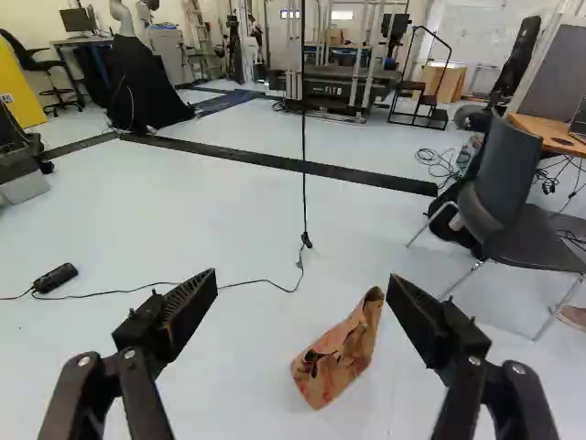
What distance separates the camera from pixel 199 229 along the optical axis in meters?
1.486

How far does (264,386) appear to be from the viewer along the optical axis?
0.820 m

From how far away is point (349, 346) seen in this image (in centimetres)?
71.4

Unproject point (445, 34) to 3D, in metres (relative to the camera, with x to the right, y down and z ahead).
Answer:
(3.625, -4.807, 5.284)

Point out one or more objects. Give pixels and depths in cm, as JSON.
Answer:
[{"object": "dark strip", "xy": [274, 164], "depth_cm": 228.8}]

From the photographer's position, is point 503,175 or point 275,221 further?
point 275,221

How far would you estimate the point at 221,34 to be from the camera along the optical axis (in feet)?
20.100

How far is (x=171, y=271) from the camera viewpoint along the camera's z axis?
1.214m

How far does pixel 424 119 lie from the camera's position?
3.757 metres

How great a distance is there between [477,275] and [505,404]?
59.31 inches

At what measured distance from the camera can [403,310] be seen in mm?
154

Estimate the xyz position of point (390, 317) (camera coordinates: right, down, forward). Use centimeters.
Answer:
(43.6, 43.4, 104.8)

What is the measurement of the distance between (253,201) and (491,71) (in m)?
7.112

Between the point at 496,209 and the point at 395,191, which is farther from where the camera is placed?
the point at 395,191

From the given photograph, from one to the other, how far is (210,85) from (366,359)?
6828mm

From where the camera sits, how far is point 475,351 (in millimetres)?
107

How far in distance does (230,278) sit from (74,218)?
1.313 m

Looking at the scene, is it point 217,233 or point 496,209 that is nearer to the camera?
point 496,209
